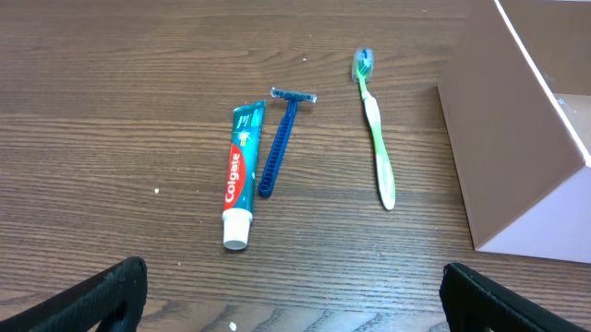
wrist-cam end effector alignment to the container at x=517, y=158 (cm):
right 12.9; up 0.1
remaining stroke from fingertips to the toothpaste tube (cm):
12.1
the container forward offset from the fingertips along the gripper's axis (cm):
8.7
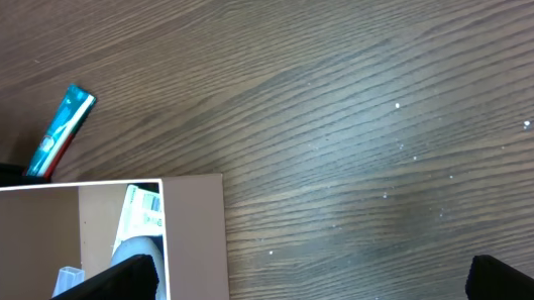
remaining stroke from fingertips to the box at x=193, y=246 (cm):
15.3
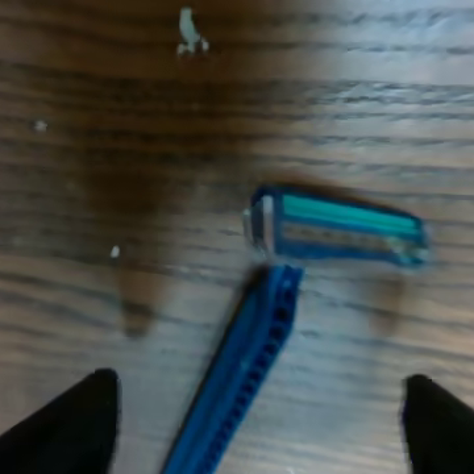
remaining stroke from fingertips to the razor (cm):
1.2
